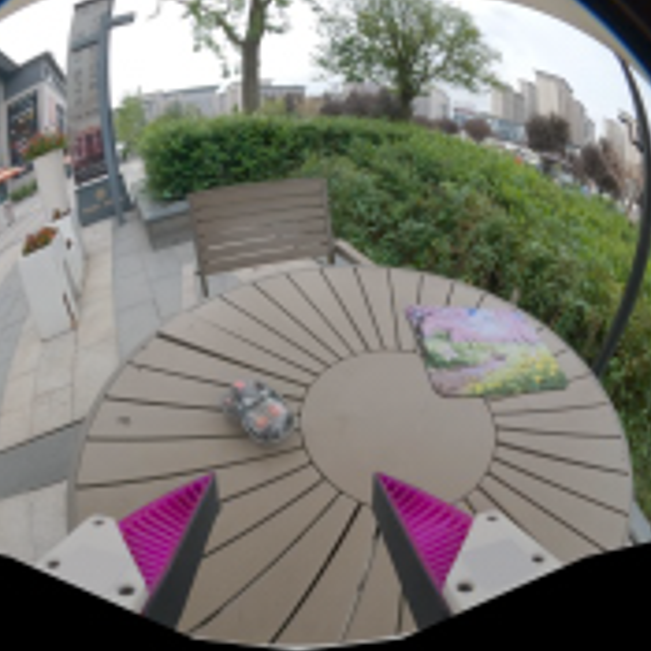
Of the spot at pixel (362, 251) and the spot at pixel (53, 236), the one with the larger depth is the spot at pixel (362, 251).
The estimated depth of the spot at pixel (522, 306) from the camera is 5.3 ft.
In this image, the depth of the spot at pixel (213, 325) is roughly 1.7 ft.
Measured from the camera, the spot at pixel (340, 225) is 8.4 ft away.
The depth of the spot at pixel (31, 336) is 5.7 ft.
Seen from the camera, the spot at pixel (158, 366) lies at a depth of 1.4 ft.
